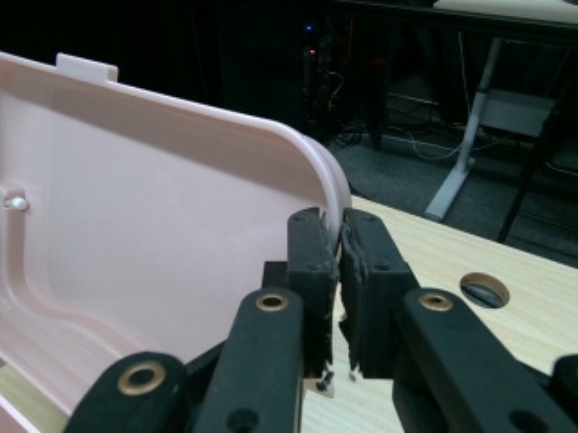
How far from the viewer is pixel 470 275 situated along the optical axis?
0.42 metres

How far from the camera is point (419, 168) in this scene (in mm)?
1793

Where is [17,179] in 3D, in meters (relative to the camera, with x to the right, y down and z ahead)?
(-0.148, -0.020, 0.215)

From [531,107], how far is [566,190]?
467 millimetres

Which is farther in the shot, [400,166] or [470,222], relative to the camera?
[400,166]

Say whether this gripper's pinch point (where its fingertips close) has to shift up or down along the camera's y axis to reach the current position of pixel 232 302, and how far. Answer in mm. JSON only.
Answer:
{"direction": "down", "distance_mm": 28}

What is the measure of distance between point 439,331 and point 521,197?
1.30m

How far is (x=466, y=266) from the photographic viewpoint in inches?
17.14

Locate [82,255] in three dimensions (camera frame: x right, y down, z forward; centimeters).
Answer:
(-10.9, 2.1, 20.8)

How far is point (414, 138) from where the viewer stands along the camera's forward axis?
2018 millimetres

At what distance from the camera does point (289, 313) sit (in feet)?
0.22

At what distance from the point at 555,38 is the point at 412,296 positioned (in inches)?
42.25

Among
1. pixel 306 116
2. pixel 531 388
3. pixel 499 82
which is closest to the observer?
pixel 531 388

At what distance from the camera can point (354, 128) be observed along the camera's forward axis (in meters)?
2.10

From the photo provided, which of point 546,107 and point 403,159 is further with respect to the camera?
point 403,159

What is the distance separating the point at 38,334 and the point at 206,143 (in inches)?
5.83

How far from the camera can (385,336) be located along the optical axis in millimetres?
78

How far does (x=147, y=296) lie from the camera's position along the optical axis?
0.626ft

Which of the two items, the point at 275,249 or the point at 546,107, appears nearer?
the point at 275,249

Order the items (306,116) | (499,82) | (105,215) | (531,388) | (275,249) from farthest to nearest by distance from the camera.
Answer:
(306,116) → (499,82) → (105,215) → (275,249) → (531,388)

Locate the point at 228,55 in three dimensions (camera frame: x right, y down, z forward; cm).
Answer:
(-23.4, -62.7, 152.2)

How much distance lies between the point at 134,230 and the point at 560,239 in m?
1.61

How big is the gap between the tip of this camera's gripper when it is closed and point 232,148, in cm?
6.5

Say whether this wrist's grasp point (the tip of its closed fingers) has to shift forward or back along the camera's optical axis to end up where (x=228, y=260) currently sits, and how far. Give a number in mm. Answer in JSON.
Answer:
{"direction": "forward", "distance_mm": 52}

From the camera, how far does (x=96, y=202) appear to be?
0.20 m

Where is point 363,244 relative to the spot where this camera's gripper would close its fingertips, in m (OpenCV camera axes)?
(0.006, -0.002, -0.024)
